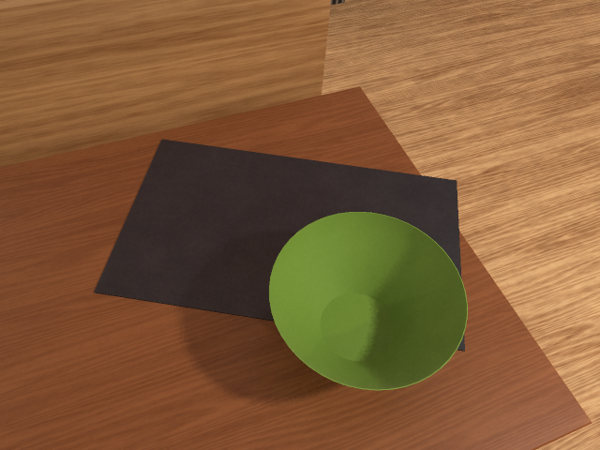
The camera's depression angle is 54 deg.
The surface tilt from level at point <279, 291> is 61 deg.
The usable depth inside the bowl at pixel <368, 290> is 10.0 cm.
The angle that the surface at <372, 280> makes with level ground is 49 deg.
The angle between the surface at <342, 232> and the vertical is 29 deg.
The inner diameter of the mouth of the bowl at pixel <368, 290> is 23.3 cm.
